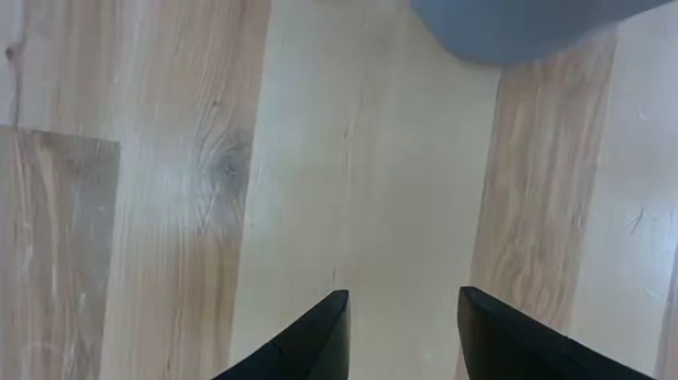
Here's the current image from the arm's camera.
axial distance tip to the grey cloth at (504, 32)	7.8 cm
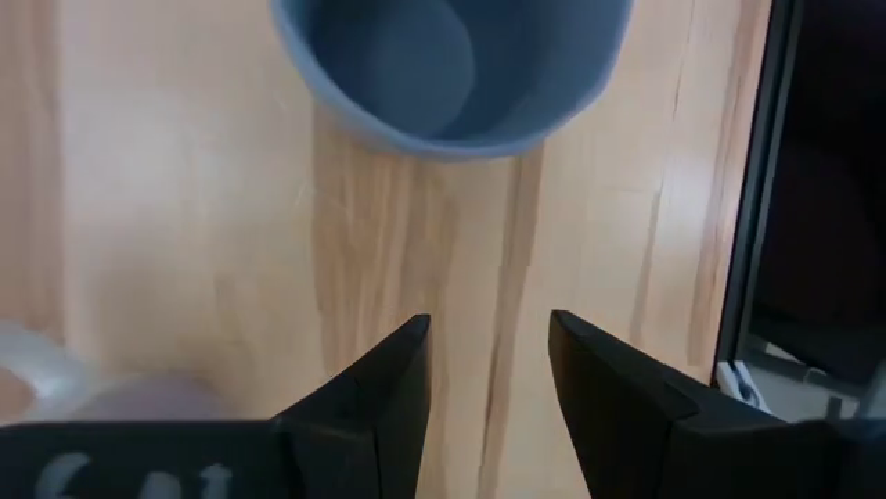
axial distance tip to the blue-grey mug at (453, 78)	11.9 cm
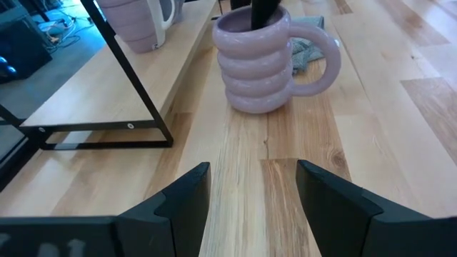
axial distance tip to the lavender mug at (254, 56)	15.5 cm
